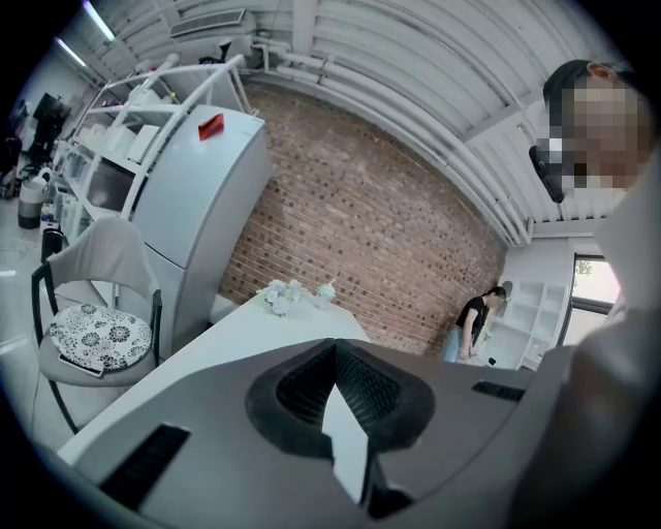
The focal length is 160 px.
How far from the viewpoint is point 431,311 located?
1542 mm

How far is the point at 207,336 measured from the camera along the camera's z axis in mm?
279

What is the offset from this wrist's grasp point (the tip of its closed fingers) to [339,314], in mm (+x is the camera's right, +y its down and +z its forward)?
(33, 292, 866)

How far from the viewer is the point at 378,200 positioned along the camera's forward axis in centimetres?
136.8

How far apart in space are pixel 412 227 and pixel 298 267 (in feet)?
3.773

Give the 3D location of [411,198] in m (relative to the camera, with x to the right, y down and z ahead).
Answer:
(0.793, -0.630, 1.426)

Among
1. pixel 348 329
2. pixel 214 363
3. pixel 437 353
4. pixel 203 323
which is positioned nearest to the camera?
pixel 214 363

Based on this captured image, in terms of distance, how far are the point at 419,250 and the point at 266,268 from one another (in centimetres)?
145.5

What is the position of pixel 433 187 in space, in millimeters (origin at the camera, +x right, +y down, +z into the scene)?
(1110, -817, 1469)

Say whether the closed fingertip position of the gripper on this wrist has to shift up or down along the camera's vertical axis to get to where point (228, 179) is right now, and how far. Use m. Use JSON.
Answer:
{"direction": "up", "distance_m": 0.457}

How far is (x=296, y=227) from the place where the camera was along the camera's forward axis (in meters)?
1.261

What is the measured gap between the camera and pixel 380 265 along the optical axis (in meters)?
1.403

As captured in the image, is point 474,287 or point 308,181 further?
point 474,287

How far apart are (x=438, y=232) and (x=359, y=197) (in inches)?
37.66

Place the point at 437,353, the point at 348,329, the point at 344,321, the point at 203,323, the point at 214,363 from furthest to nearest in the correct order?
1. the point at 437,353
2. the point at 203,323
3. the point at 344,321
4. the point at 348,329
5. the point at 214,363

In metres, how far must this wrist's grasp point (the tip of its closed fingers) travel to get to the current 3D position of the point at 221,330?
0.382

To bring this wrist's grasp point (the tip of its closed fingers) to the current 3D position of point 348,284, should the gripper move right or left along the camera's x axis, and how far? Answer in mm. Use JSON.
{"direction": "right", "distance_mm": 129}

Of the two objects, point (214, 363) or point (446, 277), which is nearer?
point (214, 363)

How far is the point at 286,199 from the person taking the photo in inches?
48.55

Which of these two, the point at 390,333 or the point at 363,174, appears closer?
the point at 363,174

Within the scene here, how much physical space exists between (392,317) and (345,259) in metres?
0.766

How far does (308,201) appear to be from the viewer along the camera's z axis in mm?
1265

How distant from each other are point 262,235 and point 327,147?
99.4 centimetres

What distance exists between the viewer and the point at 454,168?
51.73 inches

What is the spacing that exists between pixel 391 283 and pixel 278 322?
118.6 cm

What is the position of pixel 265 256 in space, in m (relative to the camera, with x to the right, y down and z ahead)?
(-0.552, -0.036, 1.230)

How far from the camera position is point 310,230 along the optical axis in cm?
128.1
